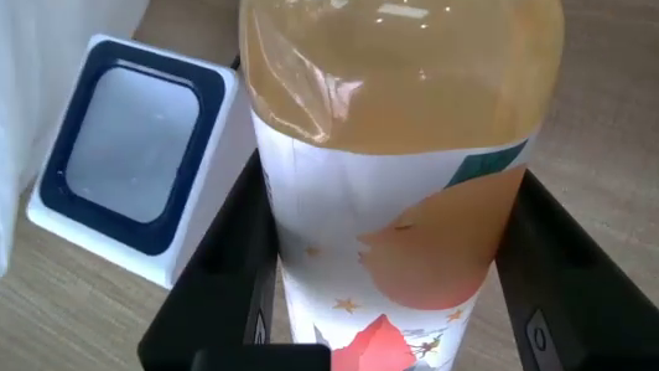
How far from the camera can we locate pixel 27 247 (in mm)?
274

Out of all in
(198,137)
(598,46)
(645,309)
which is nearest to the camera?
(645,309)

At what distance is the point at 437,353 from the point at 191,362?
0.08 m

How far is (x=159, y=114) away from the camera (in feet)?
0.65

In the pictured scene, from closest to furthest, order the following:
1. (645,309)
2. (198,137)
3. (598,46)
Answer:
(645,309) < (198,137) < (598,46)

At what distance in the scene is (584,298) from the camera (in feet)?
0.23

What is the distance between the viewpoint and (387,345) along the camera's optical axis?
109 mm

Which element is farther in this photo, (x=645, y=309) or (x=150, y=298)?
(x=150, y=298)

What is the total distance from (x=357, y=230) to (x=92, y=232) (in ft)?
0.55

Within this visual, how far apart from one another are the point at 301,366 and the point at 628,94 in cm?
24.3

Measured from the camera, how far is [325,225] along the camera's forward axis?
0.08 meters

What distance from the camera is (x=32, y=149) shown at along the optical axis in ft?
0.80

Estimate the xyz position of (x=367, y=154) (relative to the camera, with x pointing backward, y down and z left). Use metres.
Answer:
(-0.068, -0.005, -0.006)

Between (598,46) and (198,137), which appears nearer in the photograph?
(198,137)

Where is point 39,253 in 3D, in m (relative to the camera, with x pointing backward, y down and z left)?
(-0.271, 0.045, 0.190)

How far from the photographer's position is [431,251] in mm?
83

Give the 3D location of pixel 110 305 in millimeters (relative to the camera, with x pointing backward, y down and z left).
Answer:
(-251, 73, 133)

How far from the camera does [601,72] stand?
222 millimetres

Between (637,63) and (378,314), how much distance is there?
22.6cm

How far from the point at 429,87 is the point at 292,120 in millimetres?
24

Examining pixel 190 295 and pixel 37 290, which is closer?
pixel 190 295

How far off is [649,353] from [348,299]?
0.06 m

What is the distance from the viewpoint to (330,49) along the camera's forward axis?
0.07 m
